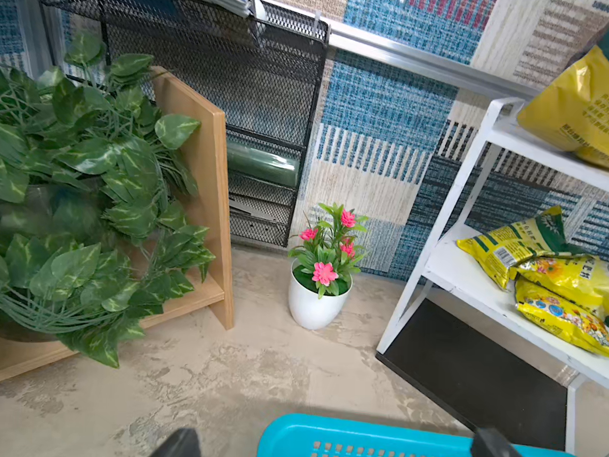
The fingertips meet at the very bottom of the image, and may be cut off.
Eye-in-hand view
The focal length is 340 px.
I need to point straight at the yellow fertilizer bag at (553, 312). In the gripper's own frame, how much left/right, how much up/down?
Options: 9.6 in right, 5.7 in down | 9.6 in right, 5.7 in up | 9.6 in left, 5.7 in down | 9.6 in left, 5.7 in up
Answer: 9.6 in right, 5.7 in down
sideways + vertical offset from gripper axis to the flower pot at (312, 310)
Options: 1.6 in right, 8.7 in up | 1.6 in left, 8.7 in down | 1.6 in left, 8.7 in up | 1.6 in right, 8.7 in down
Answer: 1.6 in left, 8.7 in down
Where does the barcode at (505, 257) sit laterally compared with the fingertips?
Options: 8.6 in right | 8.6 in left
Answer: 8.6 in right
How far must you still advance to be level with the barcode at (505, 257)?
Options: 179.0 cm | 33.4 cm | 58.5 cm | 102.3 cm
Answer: 33.4 cm
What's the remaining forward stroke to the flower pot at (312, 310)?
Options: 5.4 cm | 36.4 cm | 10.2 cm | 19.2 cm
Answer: 36.4 cm
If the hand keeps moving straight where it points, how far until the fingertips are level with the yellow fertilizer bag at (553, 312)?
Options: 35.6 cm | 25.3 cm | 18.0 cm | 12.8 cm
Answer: 25.3 cm
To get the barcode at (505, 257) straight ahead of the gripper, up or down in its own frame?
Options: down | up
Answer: down
